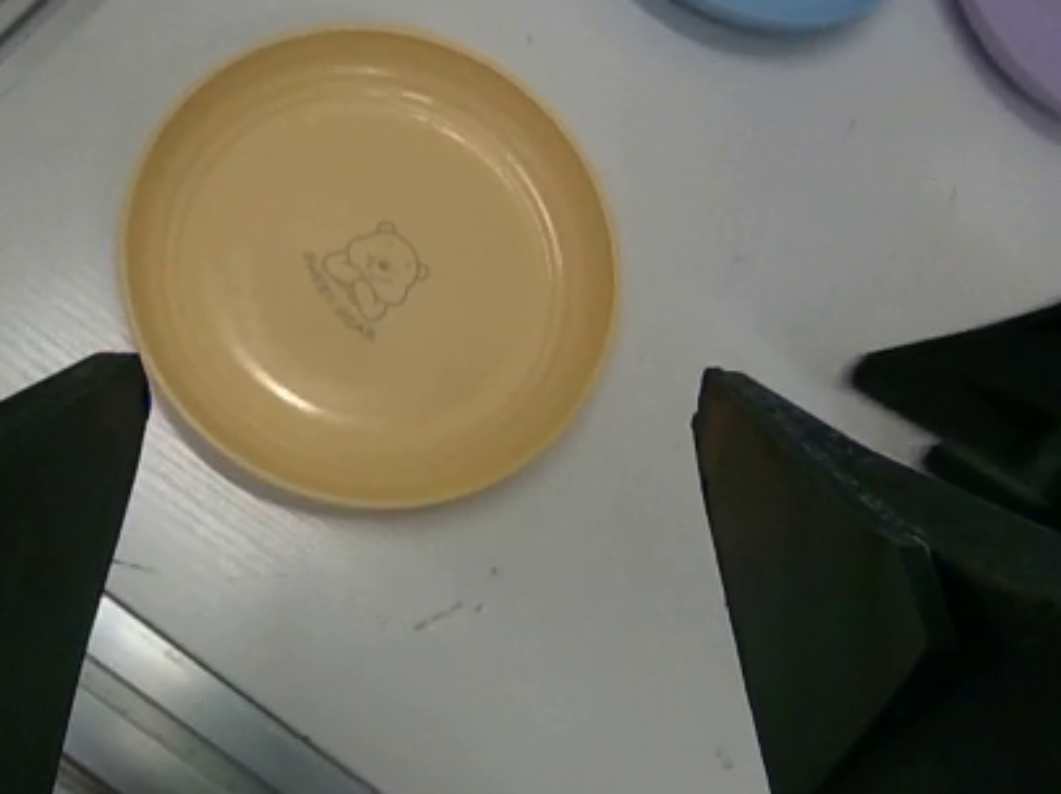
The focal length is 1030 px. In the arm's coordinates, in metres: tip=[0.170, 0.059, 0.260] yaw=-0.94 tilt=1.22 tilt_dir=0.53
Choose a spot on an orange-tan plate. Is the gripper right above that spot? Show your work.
Orange-tan plate: pixel (369, 252)
Going straight down, the gripper lands at: (260, 530)
Offset right in the picture: about 0.036 m
Offset up in the picture: about 0.111 m
Picture right, in the arm's axes = (cos(yaw), sin(yaw)) = (cos(-0.94), sin(-0.94)) = (0.590, -0.808)
Picture up, in the arm's axes = (-sin(yaw), cos(yaw)) = (0.808, 0.590)
Move = offset right * picture right + offset up * picture up = 0.036 * (0.590, -0.808) + 0.111 * (0.808, 0.590) = (0.111, 0.036) m
Target = tip + move = (0.170, 0.059) + (0.111, 0.036) = (0.281, 0.095) m
Distance to move = sqrt(0.111^2 + 0.036^2) = 0.117 m
Lined up (within 0.02 m)? 0.117 >= 0.02, so no
